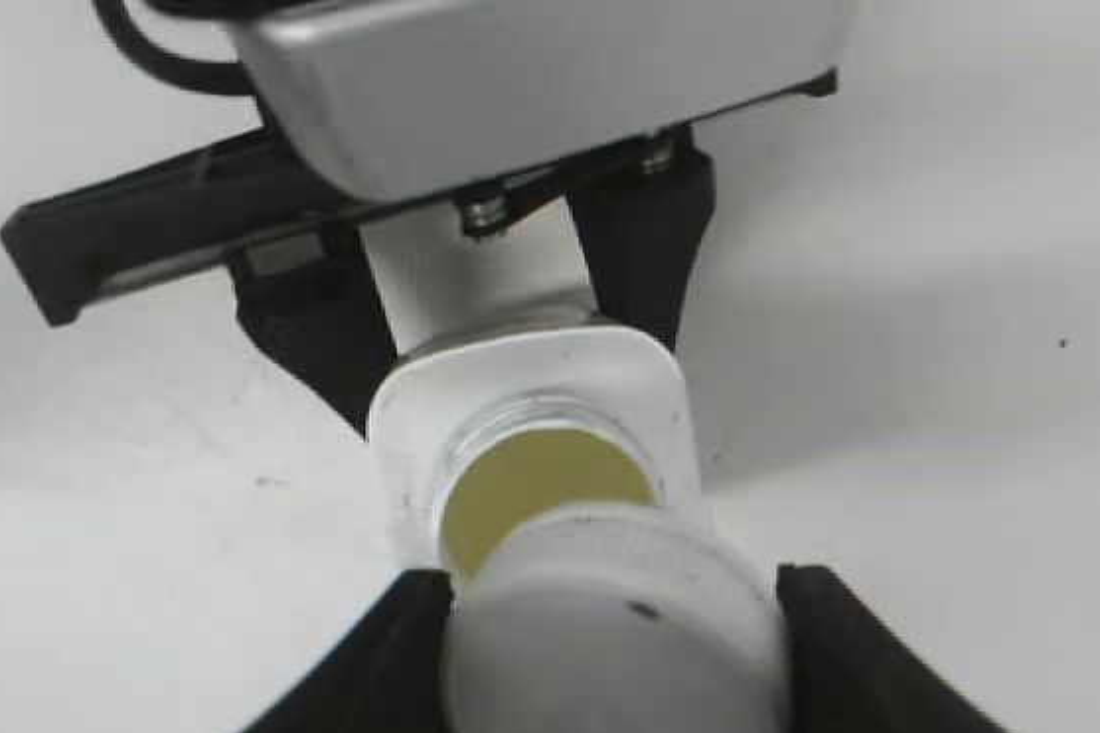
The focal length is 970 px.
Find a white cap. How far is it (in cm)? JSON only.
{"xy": [615, 670], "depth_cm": 10.2}
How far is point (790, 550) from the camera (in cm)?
26.6
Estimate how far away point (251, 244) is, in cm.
17.9
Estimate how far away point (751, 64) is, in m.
0.106
